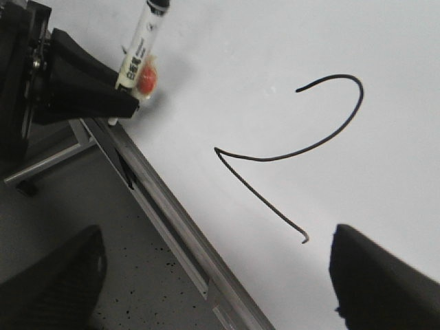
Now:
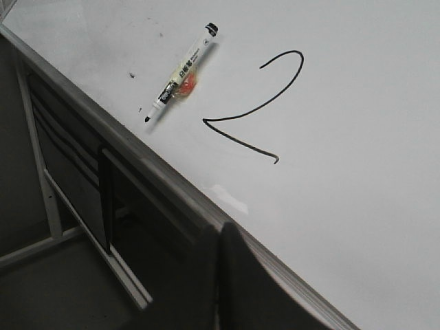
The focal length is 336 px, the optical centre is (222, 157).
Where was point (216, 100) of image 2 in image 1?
[233, 124]
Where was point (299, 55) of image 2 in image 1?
[357, 84]
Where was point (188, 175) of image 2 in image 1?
[197, 221]
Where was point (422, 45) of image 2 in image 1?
out of view
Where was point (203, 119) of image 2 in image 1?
[216, 149]
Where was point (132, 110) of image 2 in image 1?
hidden
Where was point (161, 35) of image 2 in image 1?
out of view
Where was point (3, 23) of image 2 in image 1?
out of view
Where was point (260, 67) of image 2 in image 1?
[296, 90]
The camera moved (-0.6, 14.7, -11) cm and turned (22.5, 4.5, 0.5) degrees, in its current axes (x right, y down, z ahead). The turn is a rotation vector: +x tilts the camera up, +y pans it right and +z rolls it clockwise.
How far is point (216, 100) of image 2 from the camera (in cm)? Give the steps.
Match in image 1: (233, 124)
Lens distortion: small
Without the rotation = (233, 124) rotated by (-22.5, -4.5, -0.5) degrees = (206, 259)
Parallax in y = 259 - 100 = 159 px
Pixels from centre = 259 - 157 = 102 px
Depth = (focal length × move down - pixels from centre × move ahead) / parallax = (336 × 14.7 - 102 × (-11)) / 159 = (4939.2 - (-1122)) / 159 = 6061.2 / 159 = 38.1 cm
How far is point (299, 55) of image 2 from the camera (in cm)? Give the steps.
Match in image 1: (357, 84)
Lens distortion: small
Without the rotation = (357, 84) rotated by (-22.5, -4.5, -0.5) degrees = (326, 217)
Parallax in y = 217 - 55 = 162 px
Pixels from centre = 217 - 157 = 60 px
Depth = (focal length × move down - pixels from centre × move ahead) / parallax = (336 × 14.7 - 60 × (-11)) / 162 = (4939.2 - (-660)) / 162 = 5599.2 / 162 = 34.6 cm
